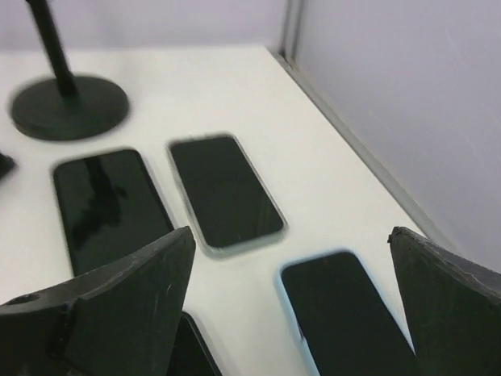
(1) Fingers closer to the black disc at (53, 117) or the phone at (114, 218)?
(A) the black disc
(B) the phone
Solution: (B)
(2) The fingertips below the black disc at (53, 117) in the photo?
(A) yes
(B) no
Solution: (A)
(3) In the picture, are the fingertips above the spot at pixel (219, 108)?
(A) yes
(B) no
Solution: (B)
